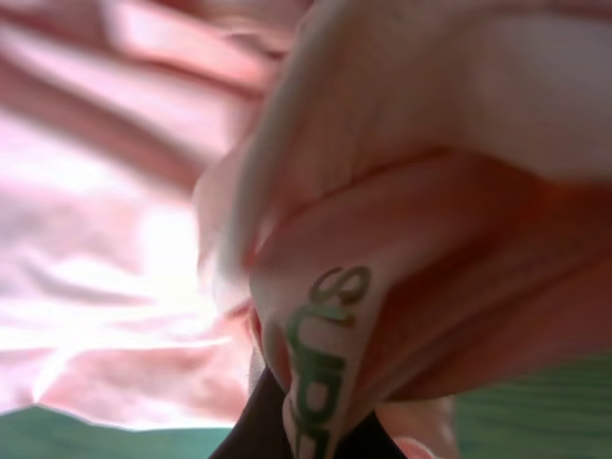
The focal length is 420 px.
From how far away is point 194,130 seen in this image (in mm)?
147

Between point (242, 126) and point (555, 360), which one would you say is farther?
point (555, 360)

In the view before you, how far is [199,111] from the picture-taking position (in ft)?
0.47

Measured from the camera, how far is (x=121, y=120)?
149 mm

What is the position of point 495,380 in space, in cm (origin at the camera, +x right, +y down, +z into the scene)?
(8.7, 6.9, 18.8)

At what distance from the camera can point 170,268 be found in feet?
0.57

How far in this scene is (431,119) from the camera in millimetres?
137

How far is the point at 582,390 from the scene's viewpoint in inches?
7.46

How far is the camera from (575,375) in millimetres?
185

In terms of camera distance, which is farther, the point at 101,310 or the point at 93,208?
the point at 101,310

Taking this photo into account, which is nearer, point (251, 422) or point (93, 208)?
point (251, 422)

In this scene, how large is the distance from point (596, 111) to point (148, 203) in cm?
16.1

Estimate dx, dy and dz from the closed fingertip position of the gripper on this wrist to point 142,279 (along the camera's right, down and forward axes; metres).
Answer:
(-0.071, -0.013, 0.084)

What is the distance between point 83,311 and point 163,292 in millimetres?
42

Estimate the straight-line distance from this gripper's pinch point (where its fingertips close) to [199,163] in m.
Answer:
0.09

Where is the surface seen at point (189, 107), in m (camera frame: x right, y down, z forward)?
(-0.040, -0.042, 0.143)

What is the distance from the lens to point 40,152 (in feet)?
0.52

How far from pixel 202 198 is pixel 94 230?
0.05 metres

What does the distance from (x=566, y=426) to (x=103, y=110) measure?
0.25 metres

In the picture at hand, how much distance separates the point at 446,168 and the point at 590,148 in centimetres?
4.8

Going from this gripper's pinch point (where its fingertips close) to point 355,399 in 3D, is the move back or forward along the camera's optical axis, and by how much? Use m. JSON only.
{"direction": "back", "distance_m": 0.026}

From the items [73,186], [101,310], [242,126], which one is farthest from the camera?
[101,310]

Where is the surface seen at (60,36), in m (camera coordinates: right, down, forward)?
(-0.082, -0.064, 0.137)

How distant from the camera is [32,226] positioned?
172 millimetres

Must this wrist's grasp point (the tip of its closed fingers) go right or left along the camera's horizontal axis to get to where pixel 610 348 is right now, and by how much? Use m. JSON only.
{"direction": "right", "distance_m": 0.130}

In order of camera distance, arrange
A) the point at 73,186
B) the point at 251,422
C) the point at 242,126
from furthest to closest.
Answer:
the point at 73,186 > the point at 242,126 > the point at 251,422

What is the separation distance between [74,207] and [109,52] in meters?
0.06
